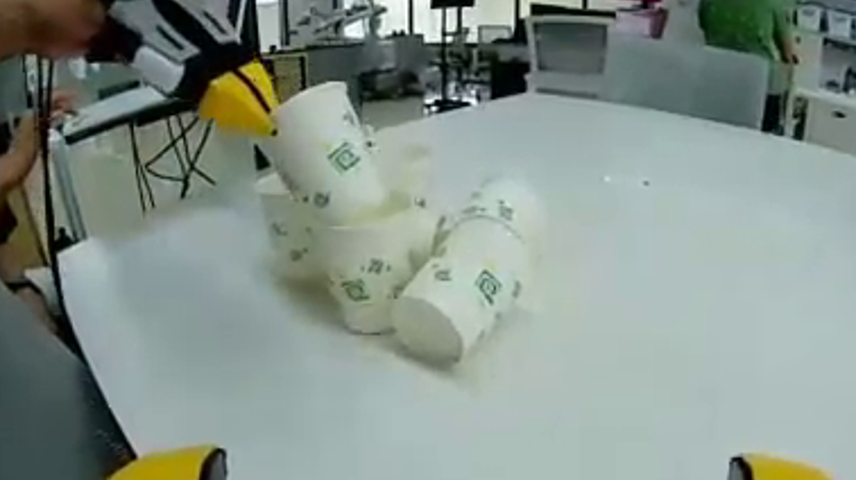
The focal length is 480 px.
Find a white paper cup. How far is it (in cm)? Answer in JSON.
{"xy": [318, 150], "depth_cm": 26.7}
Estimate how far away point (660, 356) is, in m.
0.26
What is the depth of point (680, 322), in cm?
28.6
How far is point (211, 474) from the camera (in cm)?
7.6
